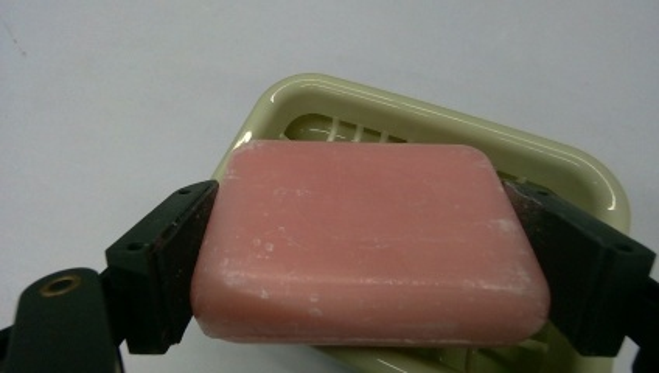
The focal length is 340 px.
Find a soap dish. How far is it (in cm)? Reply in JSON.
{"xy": [316, 108], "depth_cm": 12.9}
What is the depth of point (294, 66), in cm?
17.0
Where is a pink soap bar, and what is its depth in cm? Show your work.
Location: (367, 250)
Edge pixels: (204, 241), (529, 246)
Apparent span = √((529 − 204)² + (246 − 241)²) = 325 px
Real span ≈ 6.9 cm
Distance from the camera = focal length × real span / apparent span = 340 × 6.9 / 325 = 7.2 cm
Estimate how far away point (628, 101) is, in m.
0.145
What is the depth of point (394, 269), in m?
0.065
